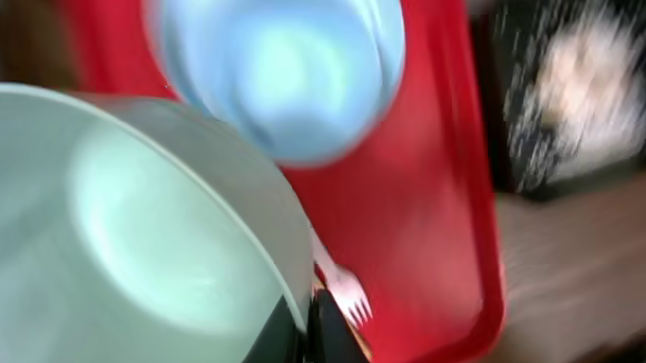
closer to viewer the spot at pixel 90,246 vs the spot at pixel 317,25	The spot at pixel 90,246
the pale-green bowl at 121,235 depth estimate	129 mm
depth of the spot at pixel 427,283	327 mm
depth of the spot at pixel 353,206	300 mm
